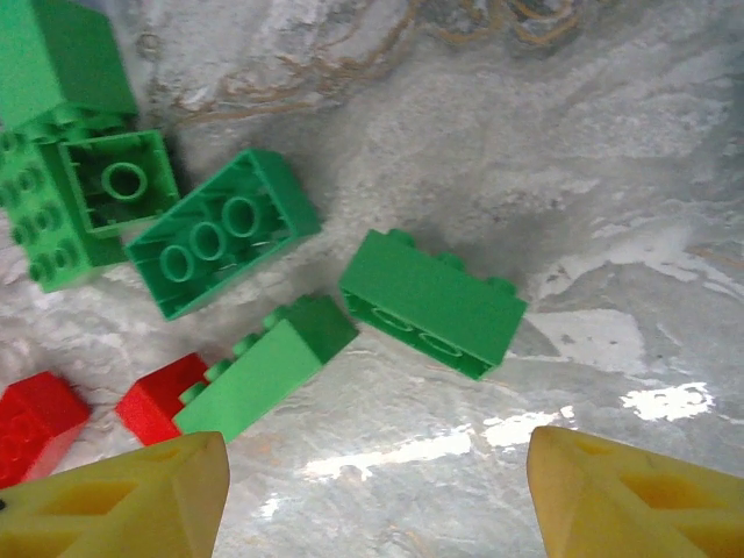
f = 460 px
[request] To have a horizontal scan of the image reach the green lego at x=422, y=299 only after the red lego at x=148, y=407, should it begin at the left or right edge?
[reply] left
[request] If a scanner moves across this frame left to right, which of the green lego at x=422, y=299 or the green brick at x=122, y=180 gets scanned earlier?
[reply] the green brick
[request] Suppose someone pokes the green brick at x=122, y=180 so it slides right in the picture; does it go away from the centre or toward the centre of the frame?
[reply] toward the centre
